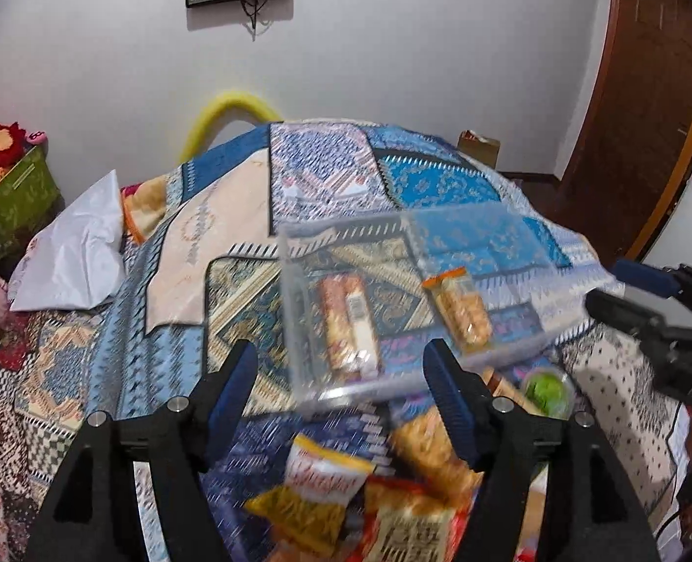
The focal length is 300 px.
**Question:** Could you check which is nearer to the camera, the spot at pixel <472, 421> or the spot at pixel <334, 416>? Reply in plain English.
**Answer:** The spot at pixel <472, 421> is closest.

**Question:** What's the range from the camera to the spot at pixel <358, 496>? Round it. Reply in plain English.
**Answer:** 18 cm or so.

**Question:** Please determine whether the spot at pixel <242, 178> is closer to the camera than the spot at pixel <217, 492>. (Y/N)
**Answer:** N.

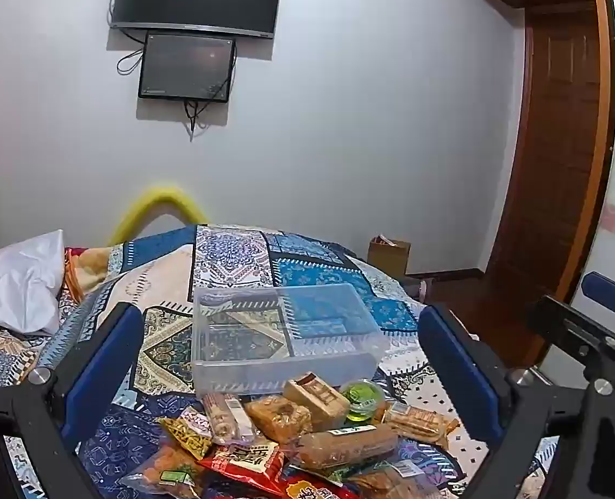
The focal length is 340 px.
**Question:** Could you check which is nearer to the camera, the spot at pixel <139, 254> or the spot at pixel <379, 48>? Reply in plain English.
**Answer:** The spot at pixel <139, 254> is closest.

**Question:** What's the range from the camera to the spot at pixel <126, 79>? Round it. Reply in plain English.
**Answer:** 115 cm or so.

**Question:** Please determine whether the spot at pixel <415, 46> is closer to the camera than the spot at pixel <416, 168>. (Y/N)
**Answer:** Y.

